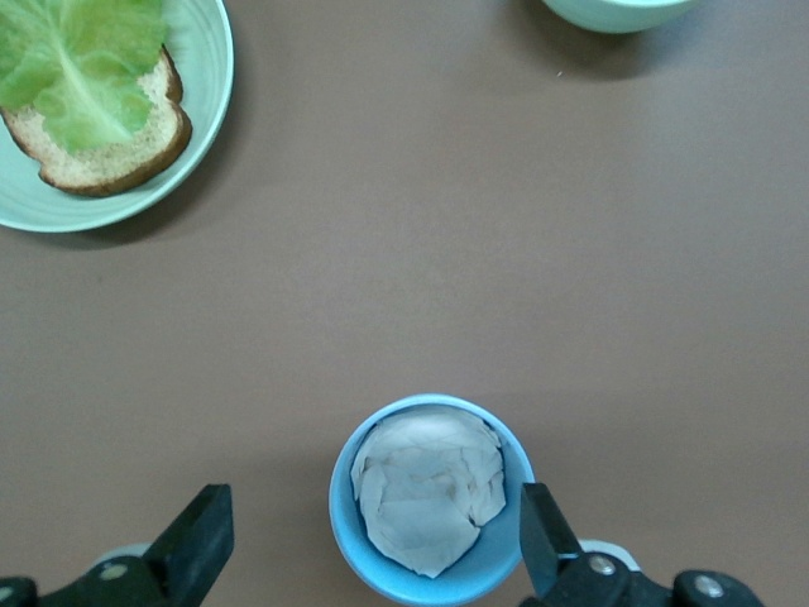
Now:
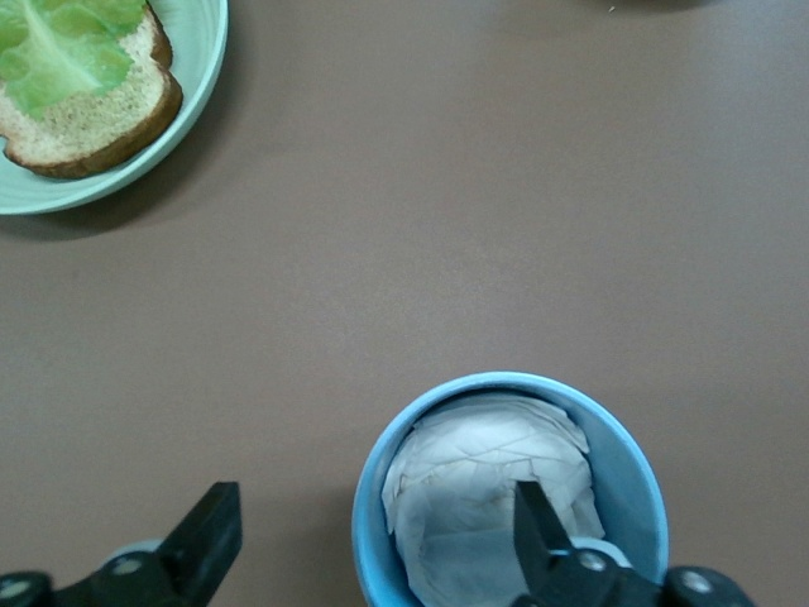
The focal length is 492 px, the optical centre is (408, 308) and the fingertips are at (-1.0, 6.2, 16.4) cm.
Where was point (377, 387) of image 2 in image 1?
[350, 383]
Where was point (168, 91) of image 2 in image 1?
[181, 127]
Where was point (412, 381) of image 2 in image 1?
[378, 379]
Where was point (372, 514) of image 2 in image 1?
[343, 486]
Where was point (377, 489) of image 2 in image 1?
[348, 469]
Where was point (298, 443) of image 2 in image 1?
[287, 425]
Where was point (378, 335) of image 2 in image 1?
[353, 341]
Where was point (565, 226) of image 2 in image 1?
[508, 259]
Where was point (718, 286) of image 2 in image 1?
[624, 314]
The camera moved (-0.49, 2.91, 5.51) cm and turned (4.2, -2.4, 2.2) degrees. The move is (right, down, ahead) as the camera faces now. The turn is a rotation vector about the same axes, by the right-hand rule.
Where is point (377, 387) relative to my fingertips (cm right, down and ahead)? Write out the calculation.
Match in image 1: (350, 383)
Lens distortion: small
With the camera's turn undone = (350, 383) rotated by (-4.2, 2.4, -2.2) degrees = (374, 422)
Disparity in y = 422 - 387 = 35 px
Pixels from centre = 422 - 308 = 114 px
Depth = (focal length · move down - pixels from centre · move ahead) / disparity = (492 · 2.91 - 114 · 5.51) / 35 = (1431.72 - 628.14) / 35 = 803.58 / 35 = 23.0 cm
Right of the camera = (x - centre x) · depth / focal length = (377 - 408) · 23.0 / 492 = -1.4 cm
Down from the camera = (y - centre y) · depth / focal length = (387 - 308) · 23.0 / 492 = 3.7 cm
From the fingertips = (right, down, depth) - fingertips = (-1.4, 3.7, 23.0) - (-1.0, 6.2, 16.4) = (-0.4, -2.5, 6.6) cm
Between the fingers? no
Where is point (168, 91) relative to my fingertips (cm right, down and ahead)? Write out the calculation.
Match in image 1: (181, 127)
Lens distortion: small
With the camera's turn undone = (181, 127) rotated by (-4.2, 2.4, -2.2) degrees = (205, 178)
Disparity in y = 178 - 91 = 87 px
Pixels from centre = 178 - 308 = -130 px
Depth = (focal length · move down - pixels from centre · move ahead) / disparity = (492 · 2.91 - (-130) · 5.51) / 87 = (1431.72 - (-716.3)) / 87 = 2148.02 / 87 = 24.7 cm
Right of the camera ≈ -12.2 cm
Down from the camera ≈ -11.0 cm
From the fingertips = (right, down, depth) - fingertips = (-12.2, -11.0, 24.7) - (-1.0, 6.2, 16.4) = (-11.2, -17.2, 8.3) cm
Between the fingers? no
